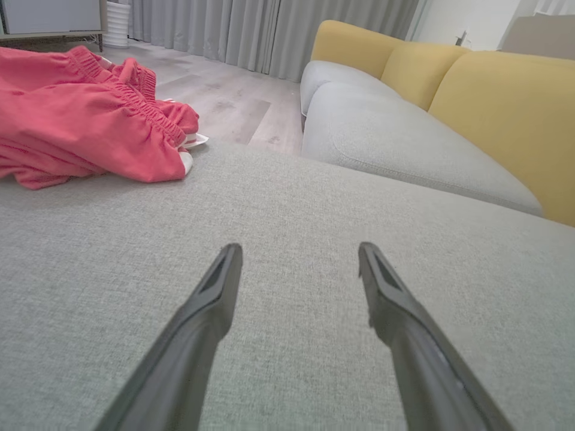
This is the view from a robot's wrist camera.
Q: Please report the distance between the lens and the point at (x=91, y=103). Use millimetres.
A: 243 millimetres
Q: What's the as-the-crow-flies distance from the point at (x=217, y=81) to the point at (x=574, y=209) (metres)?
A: 2.534 metres
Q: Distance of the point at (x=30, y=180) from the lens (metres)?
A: 0.236 metres
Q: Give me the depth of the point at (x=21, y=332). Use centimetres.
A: 14.7 centimetres
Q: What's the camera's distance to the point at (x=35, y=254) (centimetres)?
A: 18.6 centimetres
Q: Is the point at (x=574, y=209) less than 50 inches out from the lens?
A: yes
